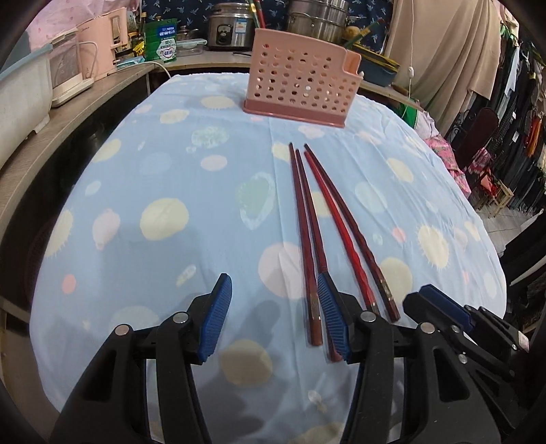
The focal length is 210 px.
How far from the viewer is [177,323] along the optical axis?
0.070 metres

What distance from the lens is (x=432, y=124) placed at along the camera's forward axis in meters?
0.864

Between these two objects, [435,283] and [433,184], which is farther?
[433,184]

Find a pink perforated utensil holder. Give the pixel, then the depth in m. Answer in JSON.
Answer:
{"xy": [300, 85], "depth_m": 0.275}

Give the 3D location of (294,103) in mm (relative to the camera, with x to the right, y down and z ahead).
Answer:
(34, -189, 300)

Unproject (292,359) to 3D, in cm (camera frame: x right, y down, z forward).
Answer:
(1.3, 9.4, 12.1)

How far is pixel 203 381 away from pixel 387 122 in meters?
0.588

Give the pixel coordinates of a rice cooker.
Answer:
[232, 27]

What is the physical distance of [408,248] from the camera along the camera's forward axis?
196 mm

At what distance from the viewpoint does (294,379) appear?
11.2 centimetres

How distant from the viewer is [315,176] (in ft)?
0.777

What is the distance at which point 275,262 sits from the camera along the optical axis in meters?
0.165

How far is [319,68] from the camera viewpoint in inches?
9.89

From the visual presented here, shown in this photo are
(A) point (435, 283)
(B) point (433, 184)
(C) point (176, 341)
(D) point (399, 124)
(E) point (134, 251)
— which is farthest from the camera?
(D) point (399, 124)

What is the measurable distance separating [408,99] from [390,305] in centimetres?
96.6

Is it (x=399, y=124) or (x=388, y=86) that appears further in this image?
(x=388, y=86)

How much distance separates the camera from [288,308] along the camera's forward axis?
0.144 m

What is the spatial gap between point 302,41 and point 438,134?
1044 millimetres

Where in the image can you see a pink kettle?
(102, 44)

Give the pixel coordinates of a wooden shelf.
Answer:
(68, 106)

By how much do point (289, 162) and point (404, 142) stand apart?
311mm

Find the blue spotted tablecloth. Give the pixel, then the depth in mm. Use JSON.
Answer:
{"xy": [177, 178], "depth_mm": 202}
